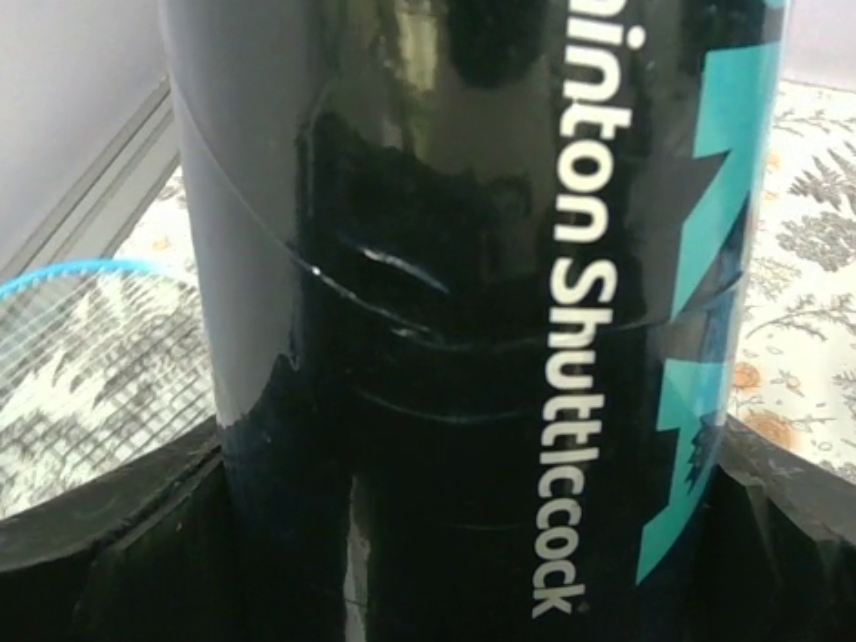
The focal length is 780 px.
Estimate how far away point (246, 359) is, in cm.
7.6
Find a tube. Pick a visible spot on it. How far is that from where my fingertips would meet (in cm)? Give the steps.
Where the fingertips would meet: at (481, 400), depth ≈ 14.9 cm
Tube: at (475, 30), depth ≈ 5.6 cm
Forward = object depth - fingertip depth = 5.6 - 14.9 = -9.3 cm
Right of the fingertips ≈ 0.1 cm
Down from the fingertips ≈ -3.8 cm
Total distance = √(forward² + right² + down²) = √((-9.3)² + 0.1² + (-3.8)²) = 10.0 cm
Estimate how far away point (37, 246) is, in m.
0.514
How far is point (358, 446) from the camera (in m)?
0.073
